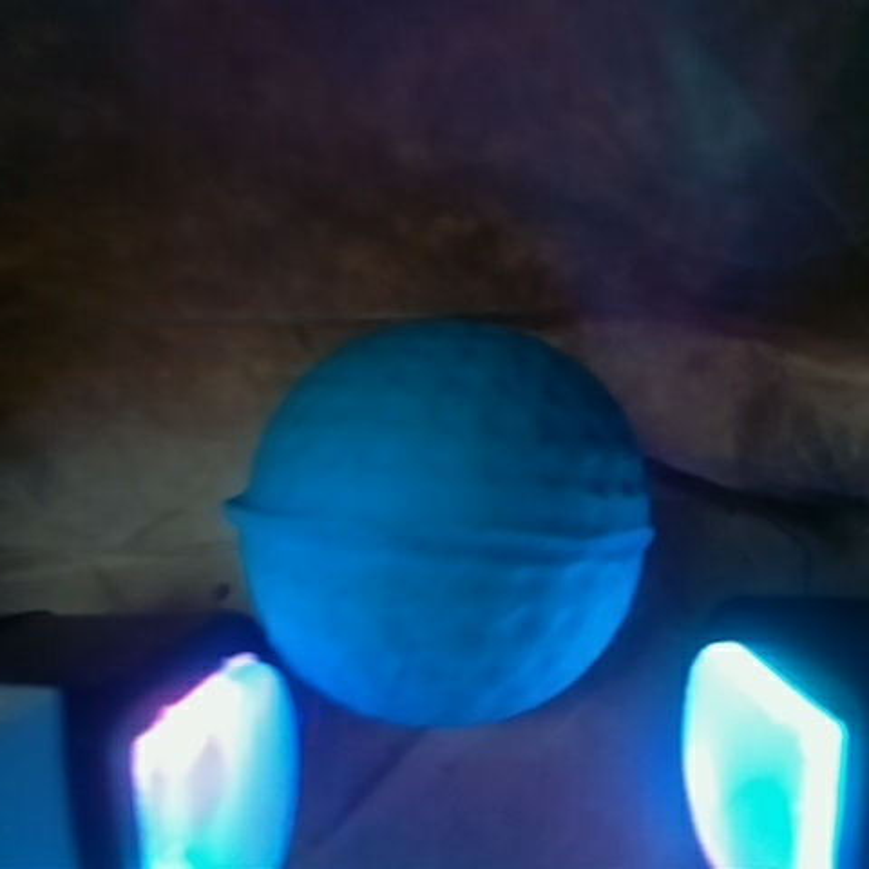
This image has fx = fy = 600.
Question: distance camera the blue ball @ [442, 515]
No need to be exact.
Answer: 2 in, roughly.

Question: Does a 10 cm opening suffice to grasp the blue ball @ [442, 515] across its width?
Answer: Yep.

